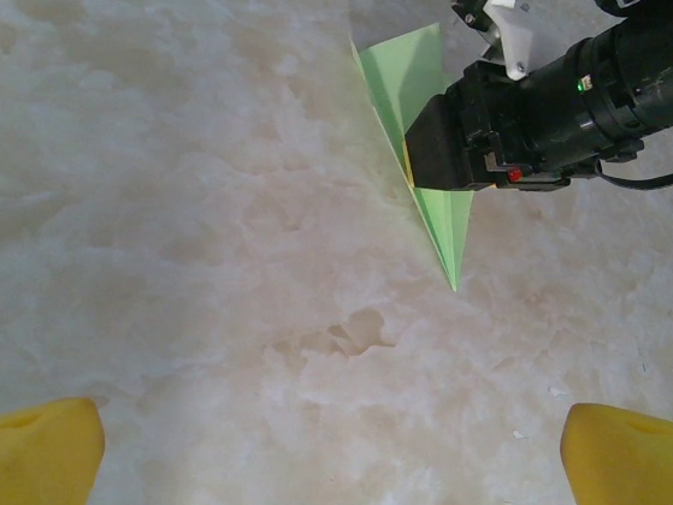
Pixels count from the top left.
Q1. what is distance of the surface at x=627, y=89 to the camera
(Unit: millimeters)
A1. In this image, the depth of the surface at x=627, y=89 is roughly 216 millimeters.

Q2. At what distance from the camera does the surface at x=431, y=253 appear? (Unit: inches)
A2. The surface at x=431, y=253 is at a depth of 13.4 inches.

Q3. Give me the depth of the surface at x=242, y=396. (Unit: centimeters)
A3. Seen from the camera, the surface at x=242, y=396 lies at a depth of 24.4 centimeters.

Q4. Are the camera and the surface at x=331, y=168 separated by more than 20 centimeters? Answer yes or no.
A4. Yes.

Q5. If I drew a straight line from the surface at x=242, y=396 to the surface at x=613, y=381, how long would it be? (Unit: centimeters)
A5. The real-world distance between the surface at x=242, y=396 and the surface at x=613, y=381 is approximately 29.9 centimeters.

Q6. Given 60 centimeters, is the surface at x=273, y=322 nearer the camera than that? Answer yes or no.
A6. Yes.

